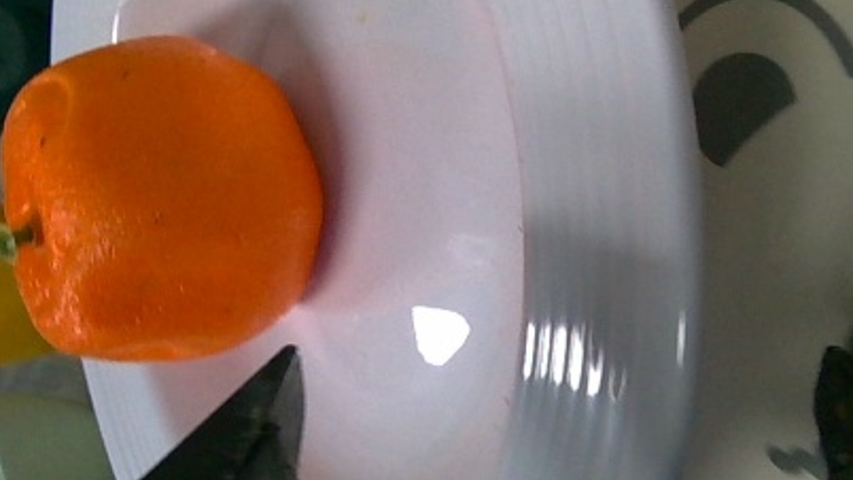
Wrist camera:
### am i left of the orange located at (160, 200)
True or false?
false

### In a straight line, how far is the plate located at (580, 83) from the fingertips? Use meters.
0.034 m

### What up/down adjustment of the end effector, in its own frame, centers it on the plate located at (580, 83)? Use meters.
0.029 m up

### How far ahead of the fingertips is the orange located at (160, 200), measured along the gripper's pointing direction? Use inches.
2.4 in

